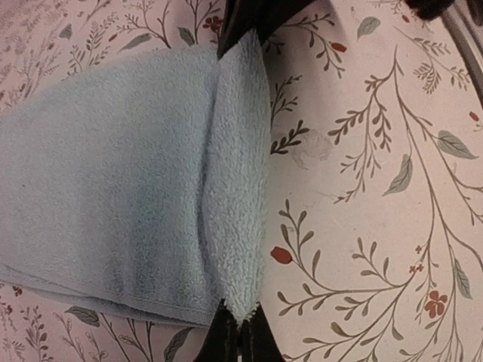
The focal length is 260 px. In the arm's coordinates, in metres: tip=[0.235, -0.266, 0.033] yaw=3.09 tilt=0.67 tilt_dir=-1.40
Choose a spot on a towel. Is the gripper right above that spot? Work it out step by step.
Towel: at (134, 165)
Going straight down, the gripper lands at: (250, 290)
Gap right in the picture ≈ -0.071 m
Gap up in the picture ≈ 0.069 m
Picture right, in the arm's axes = (cos(yaw), sin(yaw)) = (cos(3.09), sin(3.09)) = (-0.999, 0.052)
Picture up, in the arm's axes = (-sin(yaw), cos(yaw)) = (-0.052, -0.999)
Move = gap right × picture right + gap up × picture up = -0.071 × (-0.999, 0.052) + 0.069 × (-0.052, -0.999) = (0.067, -0.073) m
Goal = tip + move = (0.235, -0.266) + (0.067, -0.073) = (0.302, -0.339) m
Distance to move = √(0.067² + (-0.073)²) = 0.099 m
Lined up (within 0.02 m)? 0.099 ≥ 0.02, so no
